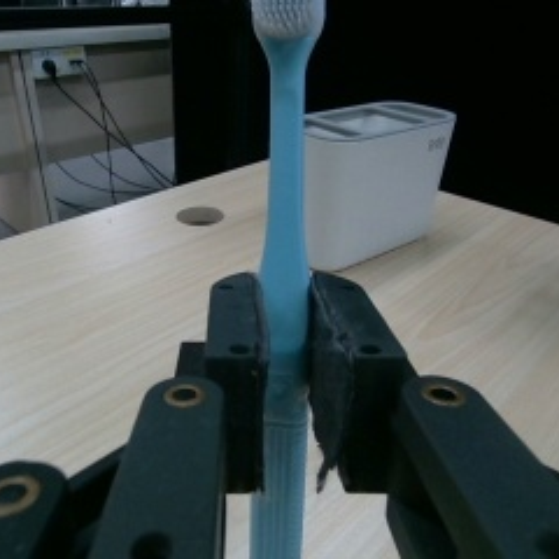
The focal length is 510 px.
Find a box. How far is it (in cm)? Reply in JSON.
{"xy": [373, 175], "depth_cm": 38.6}
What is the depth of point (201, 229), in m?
0.49
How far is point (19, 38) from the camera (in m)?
1.39
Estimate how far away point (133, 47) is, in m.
1.65
